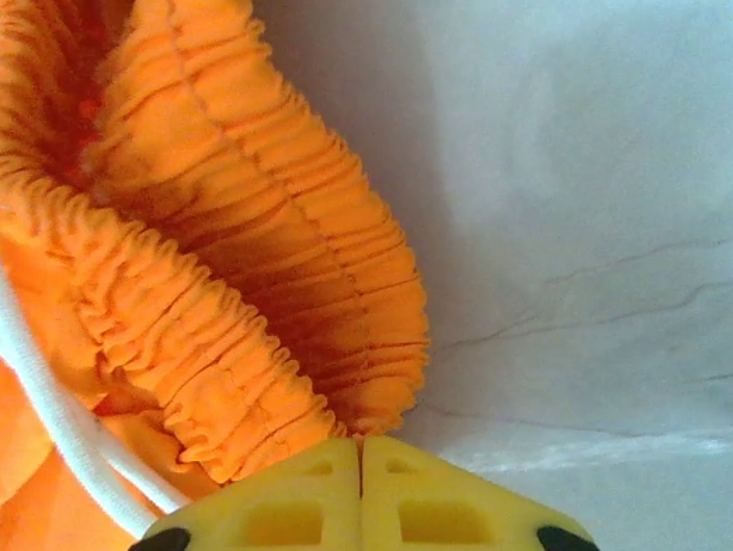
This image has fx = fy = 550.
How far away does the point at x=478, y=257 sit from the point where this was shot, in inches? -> 4.4 in, roughly.
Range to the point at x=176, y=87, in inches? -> 3.7 in from the camera.
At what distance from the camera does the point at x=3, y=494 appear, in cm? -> About 13.9 cm from the camera.
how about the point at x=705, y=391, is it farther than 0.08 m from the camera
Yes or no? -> yes
